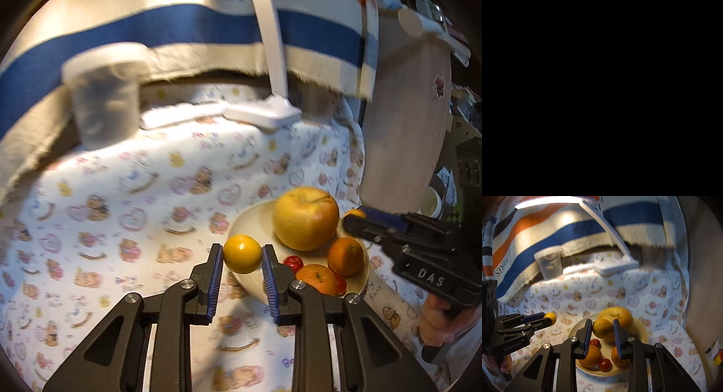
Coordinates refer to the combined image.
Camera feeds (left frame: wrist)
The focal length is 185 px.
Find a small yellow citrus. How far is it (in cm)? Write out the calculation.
Position in the image: (241, 254)
Edges: (242, 234), (242, 274)
Apparent size = 274 − 234 = 40 px
Real size ≈ 2.7 cm
Distance from the camera = focal length × real size / apparent size = 185 × 2.7 / 40 = 12.5 cm
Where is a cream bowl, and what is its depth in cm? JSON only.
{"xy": [250, 217], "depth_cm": 26.9}
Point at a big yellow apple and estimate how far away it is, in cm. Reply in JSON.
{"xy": [305, 219], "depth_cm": 19.6}
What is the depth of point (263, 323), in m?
0.160
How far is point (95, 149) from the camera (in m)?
0.147
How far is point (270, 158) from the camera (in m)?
0.259
